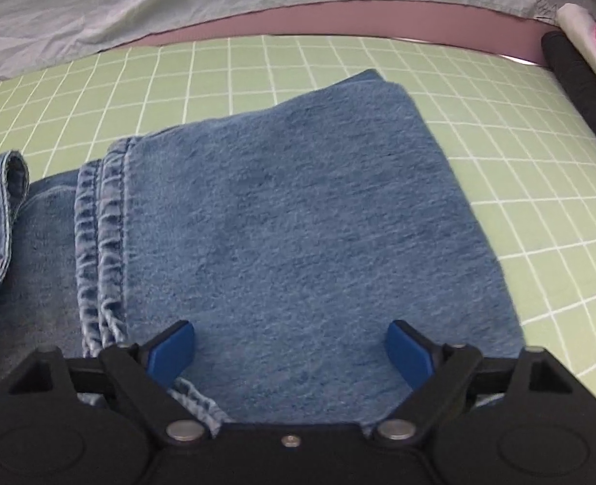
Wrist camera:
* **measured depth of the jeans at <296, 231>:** 0.17 m
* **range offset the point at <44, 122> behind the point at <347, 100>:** 0.07 m
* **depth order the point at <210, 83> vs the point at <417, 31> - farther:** the point at <417, 31>
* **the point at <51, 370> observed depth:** 0.07 m
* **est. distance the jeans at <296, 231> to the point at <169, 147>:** 0.09 m
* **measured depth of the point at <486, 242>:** 0.17 m
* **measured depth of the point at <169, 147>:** 0.19 m
